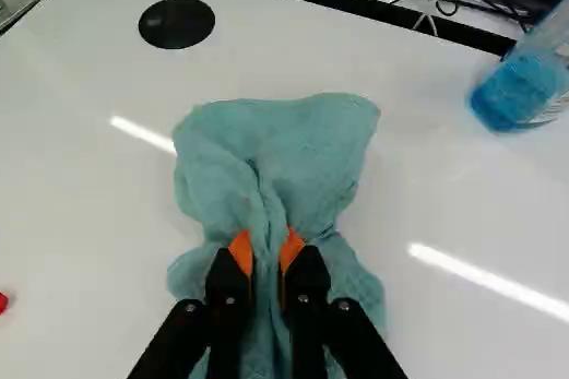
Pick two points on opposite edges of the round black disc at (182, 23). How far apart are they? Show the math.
Actual span ≈ 9.0 cm
Opposite edges: (139, 23), (214, 23)
Apparent span = 214 - 139 = 75 px
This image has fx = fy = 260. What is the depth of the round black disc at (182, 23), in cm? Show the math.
Distance = focal length · actual span / apparent span = 260 · 9.0 / 75 = 31.2 cm
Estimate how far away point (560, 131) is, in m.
0.25
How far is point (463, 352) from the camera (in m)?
0.18
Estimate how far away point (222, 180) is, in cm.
16.1
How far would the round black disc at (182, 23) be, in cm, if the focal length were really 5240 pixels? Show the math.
Distance = focal length · actual span / apparent span = 5240 · 9.0 / 75 = 628.8 cm
